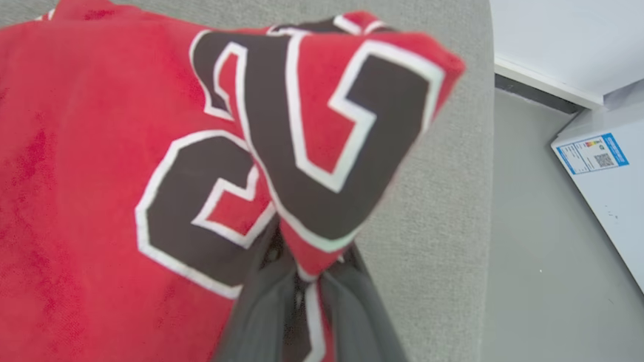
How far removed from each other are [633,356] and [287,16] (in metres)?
1.050

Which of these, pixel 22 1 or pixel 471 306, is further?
pixel 471 306

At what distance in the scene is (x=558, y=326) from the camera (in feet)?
2.455

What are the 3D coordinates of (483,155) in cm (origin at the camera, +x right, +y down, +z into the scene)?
(12.1, -1.9, 27.8)

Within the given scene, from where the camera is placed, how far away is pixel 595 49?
0.642 meters

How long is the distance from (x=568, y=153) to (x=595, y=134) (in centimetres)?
6.8

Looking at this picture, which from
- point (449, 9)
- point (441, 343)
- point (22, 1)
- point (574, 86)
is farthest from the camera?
point (574, 86)

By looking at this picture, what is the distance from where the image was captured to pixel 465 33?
30.2 centimetres

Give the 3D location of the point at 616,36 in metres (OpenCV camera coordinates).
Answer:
(0.484, -0.238, 0.608)

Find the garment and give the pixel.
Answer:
(18, 190)

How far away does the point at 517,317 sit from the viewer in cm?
70.9

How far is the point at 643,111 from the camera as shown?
660 mm

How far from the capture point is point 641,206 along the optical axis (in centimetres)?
73.1

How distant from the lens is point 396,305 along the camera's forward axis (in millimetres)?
224

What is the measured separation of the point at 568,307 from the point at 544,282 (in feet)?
0.270

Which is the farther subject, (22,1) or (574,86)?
(574,86)

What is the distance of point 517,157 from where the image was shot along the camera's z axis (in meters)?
0.794

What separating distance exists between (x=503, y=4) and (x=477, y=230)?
45.7cm
